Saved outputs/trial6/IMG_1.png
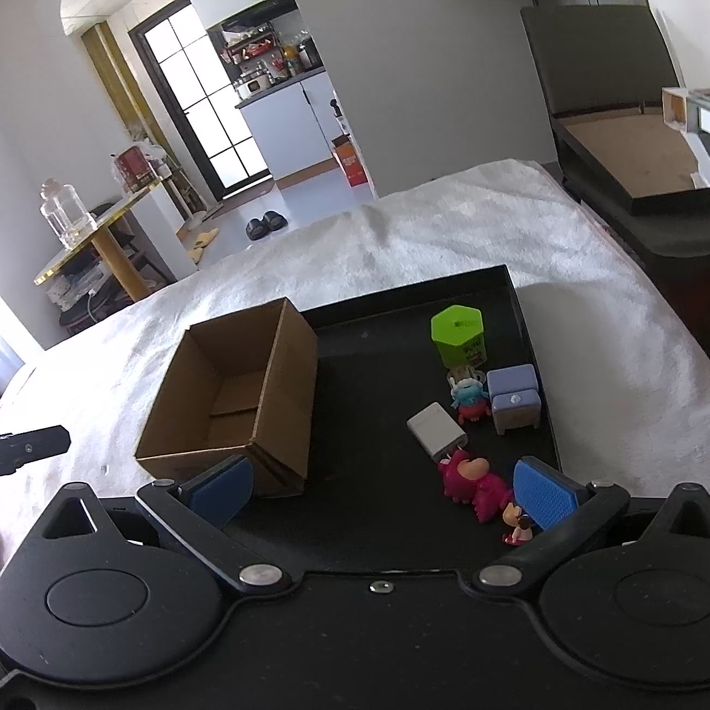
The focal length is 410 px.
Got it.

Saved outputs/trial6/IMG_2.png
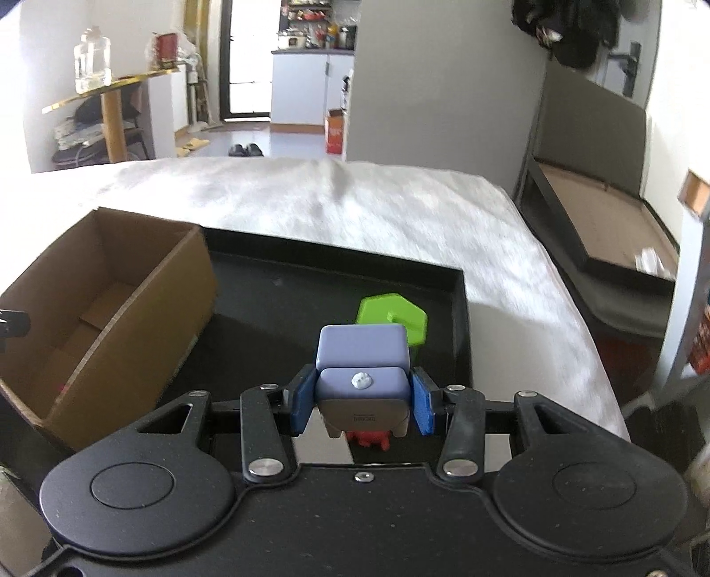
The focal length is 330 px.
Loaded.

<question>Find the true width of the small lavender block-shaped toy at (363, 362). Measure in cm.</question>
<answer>3.3 centimetres</answer>
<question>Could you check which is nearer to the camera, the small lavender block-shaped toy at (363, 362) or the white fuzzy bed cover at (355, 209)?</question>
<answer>the small lavender block-shaped toy</answer>
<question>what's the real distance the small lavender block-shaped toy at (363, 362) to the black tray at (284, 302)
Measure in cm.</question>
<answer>19.4 centimetres</answer>
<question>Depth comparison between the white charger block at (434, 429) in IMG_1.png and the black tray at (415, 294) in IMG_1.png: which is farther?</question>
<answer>the black tray</answer>
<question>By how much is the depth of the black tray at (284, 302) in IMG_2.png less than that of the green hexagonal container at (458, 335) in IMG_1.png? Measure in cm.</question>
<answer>6.3 centimetres</answer>
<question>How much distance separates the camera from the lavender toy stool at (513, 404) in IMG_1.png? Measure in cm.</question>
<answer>30.5 centimetres</answer>
